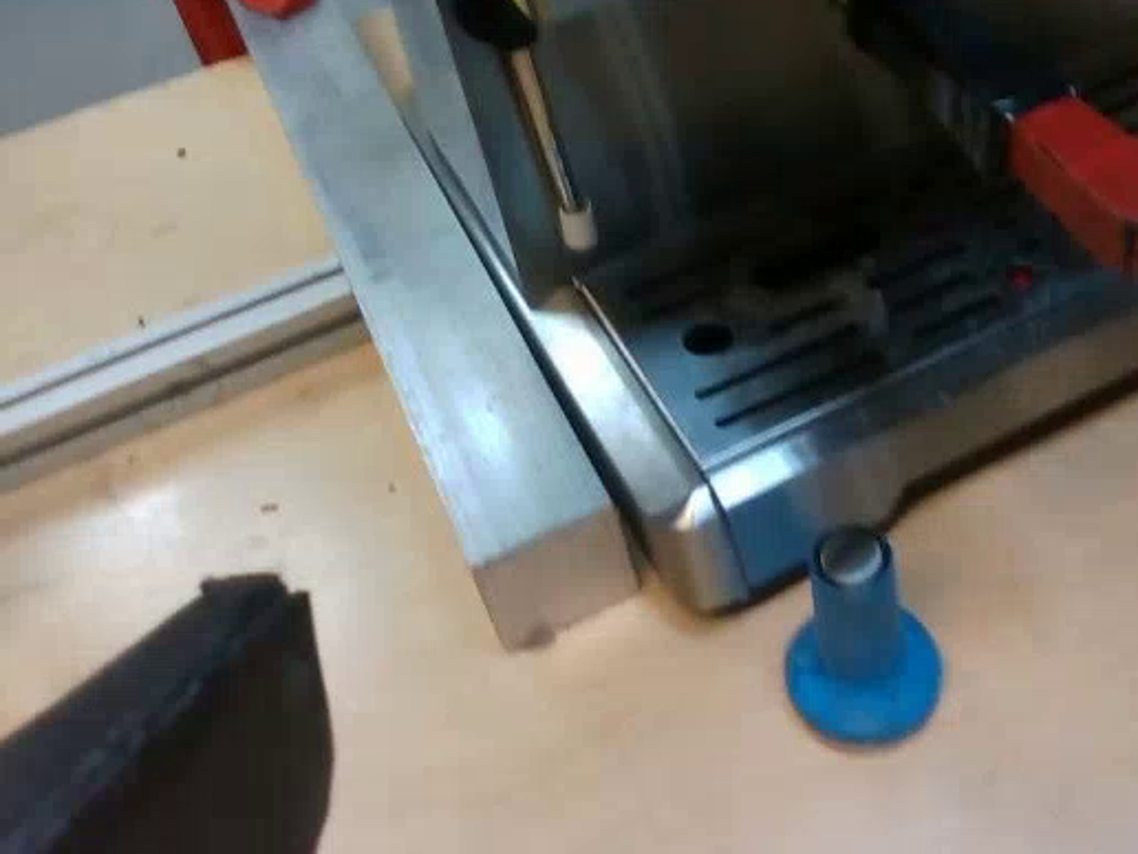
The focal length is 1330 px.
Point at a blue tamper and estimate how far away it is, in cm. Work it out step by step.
Location: (865, 645)
Endpoints: (795, 636), (931, 636)
Apparent span = 931 - 795 = 136 px
True span ≈ 4.4 cm
Depth = focal length × true span / apparent span = 1330 × 4.4 / 136 = 43.0 cm
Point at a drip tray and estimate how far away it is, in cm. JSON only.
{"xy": [927, 358], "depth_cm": 46.1}
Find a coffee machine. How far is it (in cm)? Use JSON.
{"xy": [728, 60], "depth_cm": 49.0}
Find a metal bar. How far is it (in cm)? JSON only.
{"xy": [420, 347], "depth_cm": 50.6}
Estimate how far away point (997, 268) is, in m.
0.489
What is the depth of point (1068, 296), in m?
0.477
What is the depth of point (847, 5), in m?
0.367
